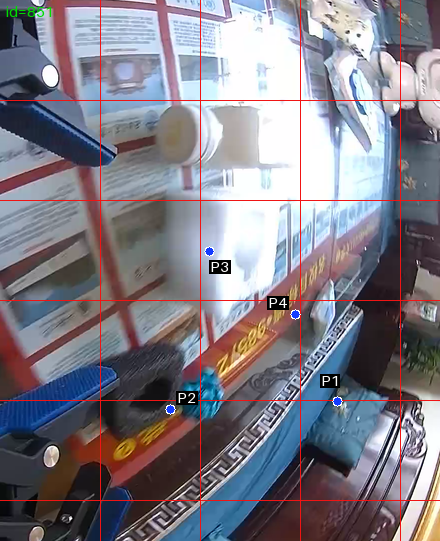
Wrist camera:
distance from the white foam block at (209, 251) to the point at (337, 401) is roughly 1566 millimetres
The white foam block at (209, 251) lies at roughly 203 millimetres from the camera.
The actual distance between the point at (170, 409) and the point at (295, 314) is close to 293 millimetres.
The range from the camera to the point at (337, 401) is 1449 millimetres.
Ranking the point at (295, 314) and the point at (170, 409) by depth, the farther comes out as the point at (295, 314).
